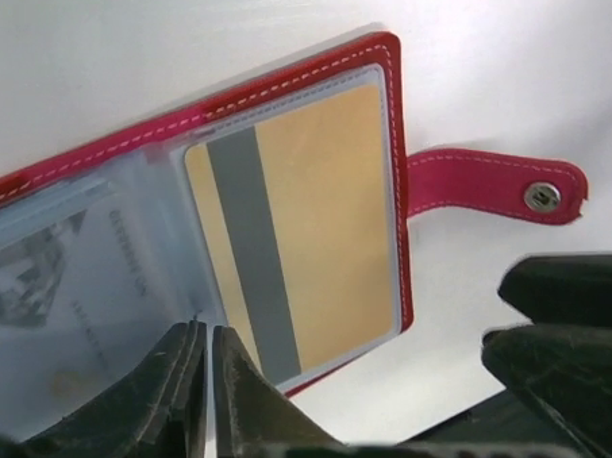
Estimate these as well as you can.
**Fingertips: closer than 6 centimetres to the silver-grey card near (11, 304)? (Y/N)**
Y

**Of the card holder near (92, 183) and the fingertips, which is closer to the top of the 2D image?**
the card holder near (92, 183)

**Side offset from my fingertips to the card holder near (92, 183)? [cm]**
left by 2.6

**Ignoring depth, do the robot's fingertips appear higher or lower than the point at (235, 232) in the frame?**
lower

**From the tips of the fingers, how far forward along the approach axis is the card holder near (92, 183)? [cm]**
1.9

